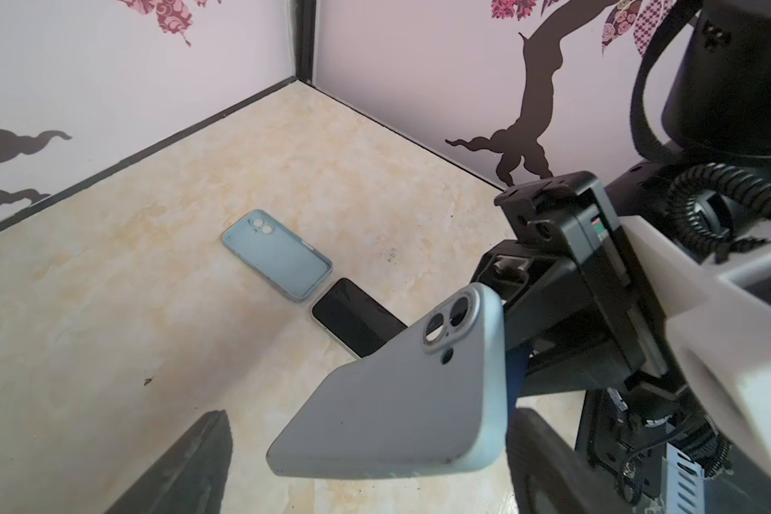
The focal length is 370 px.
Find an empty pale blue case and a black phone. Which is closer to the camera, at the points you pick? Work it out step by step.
Empty pale blue case: pixel (277, 255), depth ≈ 51.2 cm
Black phone: pixel (355, 316), depth ≈ 46.4 cm
Compare the depths: 46.4 < 51.2
Closer: black phone
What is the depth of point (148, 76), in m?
0.598
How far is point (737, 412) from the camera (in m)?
0.093
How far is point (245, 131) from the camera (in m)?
0.688
